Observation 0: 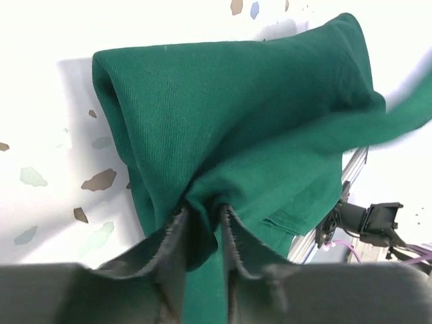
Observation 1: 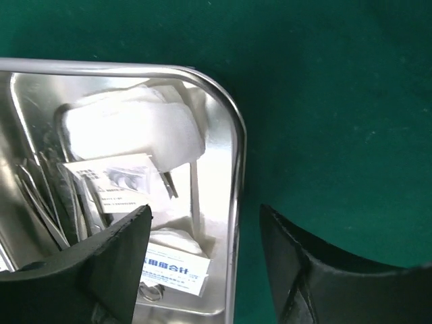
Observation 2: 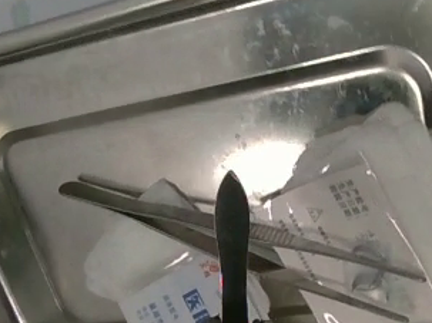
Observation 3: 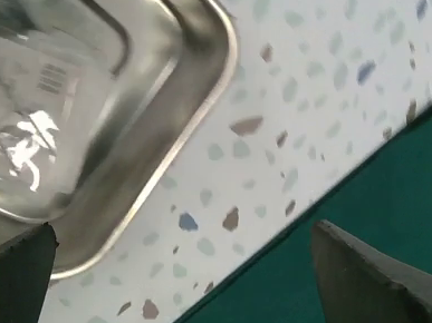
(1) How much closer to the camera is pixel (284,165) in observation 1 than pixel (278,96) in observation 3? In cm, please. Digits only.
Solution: 14.5
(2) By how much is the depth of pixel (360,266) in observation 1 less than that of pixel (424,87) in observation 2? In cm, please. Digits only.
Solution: 11.3
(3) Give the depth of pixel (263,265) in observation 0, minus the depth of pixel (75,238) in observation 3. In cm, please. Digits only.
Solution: -16.2
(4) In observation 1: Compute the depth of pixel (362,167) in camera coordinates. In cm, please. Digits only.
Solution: 15.3
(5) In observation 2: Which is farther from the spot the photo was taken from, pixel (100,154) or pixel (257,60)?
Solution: pixel (100,154)
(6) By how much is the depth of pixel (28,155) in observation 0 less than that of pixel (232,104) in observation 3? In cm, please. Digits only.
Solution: 16.5
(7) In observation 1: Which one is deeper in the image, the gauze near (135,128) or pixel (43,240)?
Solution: pixel (43,240)
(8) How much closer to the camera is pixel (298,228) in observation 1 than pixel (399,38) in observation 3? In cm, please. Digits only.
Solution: 24.9
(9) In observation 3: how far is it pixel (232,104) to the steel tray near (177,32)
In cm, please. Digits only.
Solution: 6.3
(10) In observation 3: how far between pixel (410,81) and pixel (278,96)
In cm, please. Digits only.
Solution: 15.1
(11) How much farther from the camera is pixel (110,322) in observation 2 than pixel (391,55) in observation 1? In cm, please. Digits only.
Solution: 12.6
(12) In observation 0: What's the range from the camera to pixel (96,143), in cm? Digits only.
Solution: 14.5
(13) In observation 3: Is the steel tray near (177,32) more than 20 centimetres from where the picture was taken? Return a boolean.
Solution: True
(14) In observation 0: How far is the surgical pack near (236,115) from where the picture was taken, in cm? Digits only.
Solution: 15.6
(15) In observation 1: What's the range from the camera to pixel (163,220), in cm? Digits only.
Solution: 19.0
